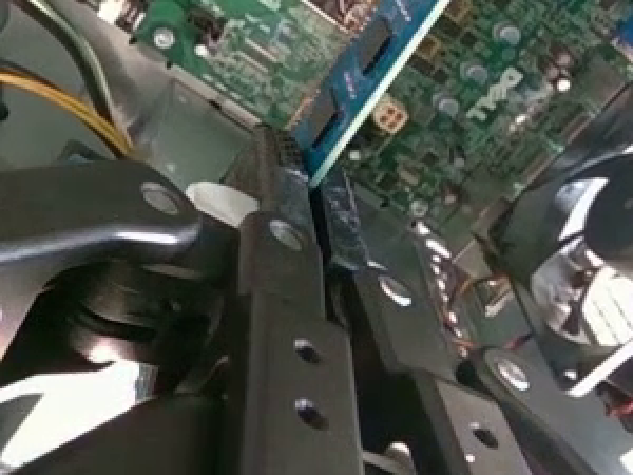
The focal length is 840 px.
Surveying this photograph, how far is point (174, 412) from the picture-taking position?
8.6cm

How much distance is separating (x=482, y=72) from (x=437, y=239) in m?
0.081

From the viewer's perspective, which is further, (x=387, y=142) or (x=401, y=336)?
(x=387, y=142)

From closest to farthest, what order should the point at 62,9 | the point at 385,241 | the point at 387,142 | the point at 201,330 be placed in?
1. the point at 201,330
2. the point at 385,241
3. the point at 62,9
4. the point at 387,142

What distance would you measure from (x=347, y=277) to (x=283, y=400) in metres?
0.044

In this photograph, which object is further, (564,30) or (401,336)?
(564,30)

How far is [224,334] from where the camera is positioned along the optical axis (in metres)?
0.102

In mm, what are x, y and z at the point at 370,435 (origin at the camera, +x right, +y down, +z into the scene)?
(7, 25, 107)

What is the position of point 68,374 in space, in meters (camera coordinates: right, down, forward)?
(-0.032, 0.018, 0.106)

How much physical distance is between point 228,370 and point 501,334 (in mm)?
241

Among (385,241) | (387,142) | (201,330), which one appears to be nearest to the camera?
(201,330)

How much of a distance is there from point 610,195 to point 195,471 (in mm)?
225

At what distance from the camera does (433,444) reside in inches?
3.68

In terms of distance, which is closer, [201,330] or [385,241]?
[201,330]

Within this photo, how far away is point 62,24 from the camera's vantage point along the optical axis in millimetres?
317

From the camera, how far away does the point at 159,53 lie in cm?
32.8

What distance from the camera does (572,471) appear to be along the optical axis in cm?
10.9

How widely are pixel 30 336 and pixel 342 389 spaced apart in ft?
0.142

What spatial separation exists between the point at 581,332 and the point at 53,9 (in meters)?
0.223

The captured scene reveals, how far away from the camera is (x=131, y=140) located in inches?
13.38

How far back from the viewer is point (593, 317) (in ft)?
0.849

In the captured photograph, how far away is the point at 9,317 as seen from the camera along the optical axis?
95mm

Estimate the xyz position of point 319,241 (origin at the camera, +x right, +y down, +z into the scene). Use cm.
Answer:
(0.0, 0.1, 14.0)
